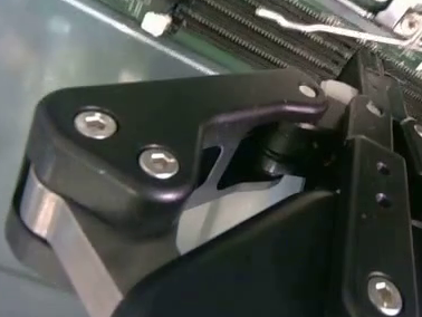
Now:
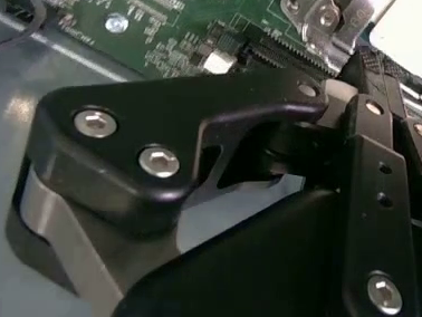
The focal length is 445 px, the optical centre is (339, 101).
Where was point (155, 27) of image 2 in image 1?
out of view
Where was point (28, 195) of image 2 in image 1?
on the gripper
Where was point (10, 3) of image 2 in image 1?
out of view
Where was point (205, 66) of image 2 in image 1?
out of view
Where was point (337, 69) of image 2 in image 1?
out of view
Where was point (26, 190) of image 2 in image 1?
on the gripper
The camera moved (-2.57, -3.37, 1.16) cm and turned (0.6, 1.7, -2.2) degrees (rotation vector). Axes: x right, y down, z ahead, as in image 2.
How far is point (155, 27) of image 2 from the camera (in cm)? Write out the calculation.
Match in image 1: out of view, so can't triangulate
Depth by eye ~ 17.2 cm
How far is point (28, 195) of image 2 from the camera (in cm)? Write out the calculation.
Match in image 1: it moves with the camera, so can't triangulate
Depth by eye ~ 7.1 cm
